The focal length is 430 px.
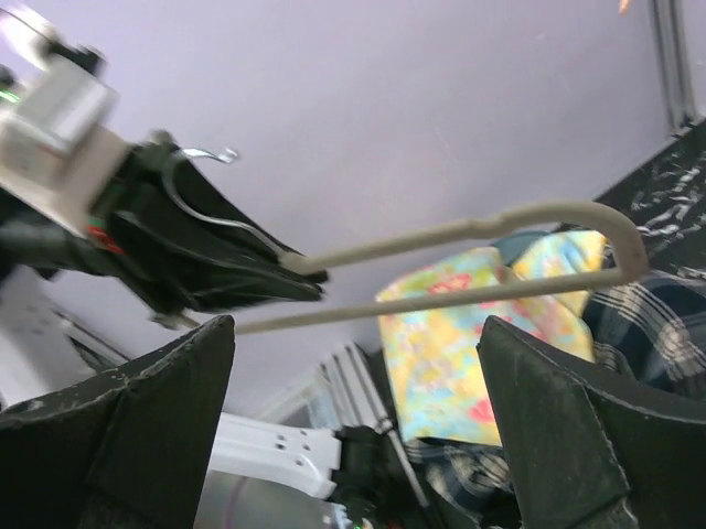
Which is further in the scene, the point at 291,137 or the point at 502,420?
the point at 291,137

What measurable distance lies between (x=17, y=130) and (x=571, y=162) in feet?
2.653

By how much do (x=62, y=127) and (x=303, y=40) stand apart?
46.1 cm

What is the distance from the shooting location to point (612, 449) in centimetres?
7.0

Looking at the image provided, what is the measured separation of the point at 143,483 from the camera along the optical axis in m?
0.088

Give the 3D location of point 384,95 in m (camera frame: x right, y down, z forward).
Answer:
(0.039, -0.252, 0.623)

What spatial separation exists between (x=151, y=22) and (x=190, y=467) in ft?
1.847

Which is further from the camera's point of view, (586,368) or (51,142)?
(51,142)

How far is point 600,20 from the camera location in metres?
0.657

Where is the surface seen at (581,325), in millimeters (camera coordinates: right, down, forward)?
(242, 61, 463)

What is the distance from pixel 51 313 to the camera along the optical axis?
1.182 ft

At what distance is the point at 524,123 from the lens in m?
0.708

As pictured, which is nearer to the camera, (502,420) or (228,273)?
(502,420)

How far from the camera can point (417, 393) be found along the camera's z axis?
47.8 centimetres

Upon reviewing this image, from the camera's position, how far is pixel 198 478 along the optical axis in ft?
0.381

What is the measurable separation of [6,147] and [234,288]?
0.419 feet

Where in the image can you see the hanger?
(419, 238)

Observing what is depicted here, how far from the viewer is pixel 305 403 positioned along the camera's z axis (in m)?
0.790
